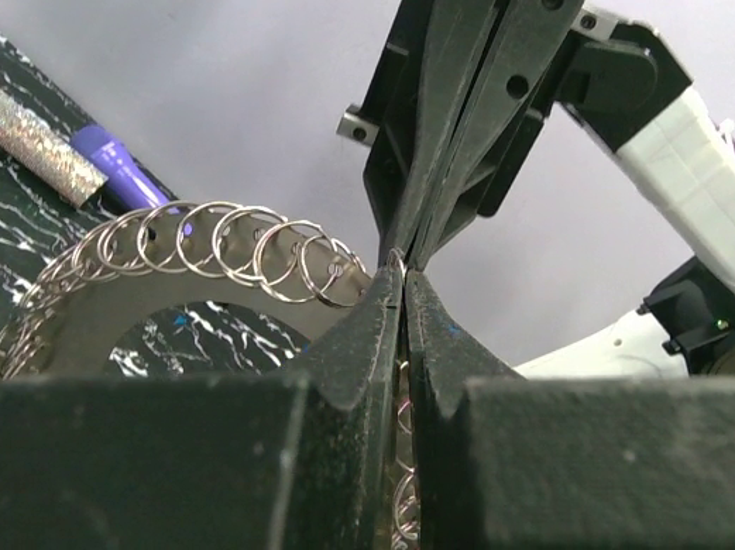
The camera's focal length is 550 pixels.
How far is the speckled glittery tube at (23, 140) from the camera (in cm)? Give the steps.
Physical size ~ 4.2 cm
Edge pixels: (12, 155), (41, 119)
Size in the image = sqrt((41 - 12)**2 + (155 - 119)**2) = 46 px
Distance = focal length * physical size / size in the image = 550 * 4.2 / 46 = 50.2 cm
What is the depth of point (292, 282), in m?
0.146
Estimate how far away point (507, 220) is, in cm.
68.6
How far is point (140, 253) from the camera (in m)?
0.149
